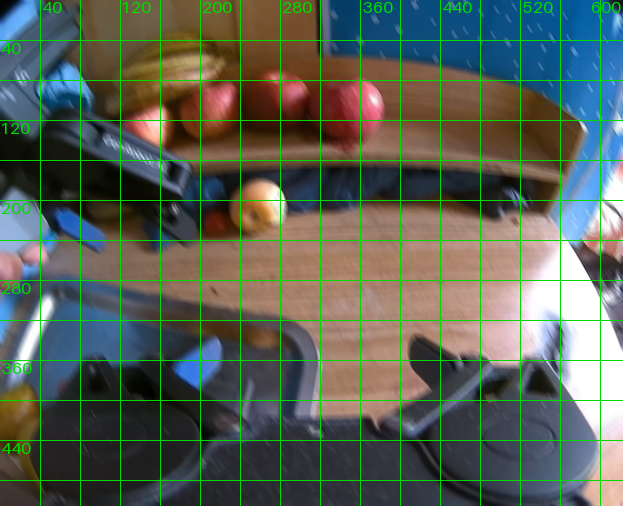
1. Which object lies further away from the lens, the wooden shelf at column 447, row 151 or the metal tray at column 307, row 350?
The wooden shelf
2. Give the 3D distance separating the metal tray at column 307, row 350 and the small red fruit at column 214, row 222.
15.4 centimetres
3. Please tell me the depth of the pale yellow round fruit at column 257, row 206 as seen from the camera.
24.7 centimetres
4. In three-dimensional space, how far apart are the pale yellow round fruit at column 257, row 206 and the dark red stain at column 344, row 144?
9.8 centimetres
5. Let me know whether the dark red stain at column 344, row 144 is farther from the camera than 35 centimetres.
No
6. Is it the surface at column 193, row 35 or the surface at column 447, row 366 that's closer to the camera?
The surface at column 447, row 366
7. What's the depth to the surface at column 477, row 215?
28.6 centimetres
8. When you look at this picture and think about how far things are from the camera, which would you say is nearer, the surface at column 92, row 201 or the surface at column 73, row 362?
The surface at column 73, row 362
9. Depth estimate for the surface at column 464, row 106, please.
28.6 centimetres
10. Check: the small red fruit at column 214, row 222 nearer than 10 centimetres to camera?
No
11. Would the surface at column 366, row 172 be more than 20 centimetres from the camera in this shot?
Yes
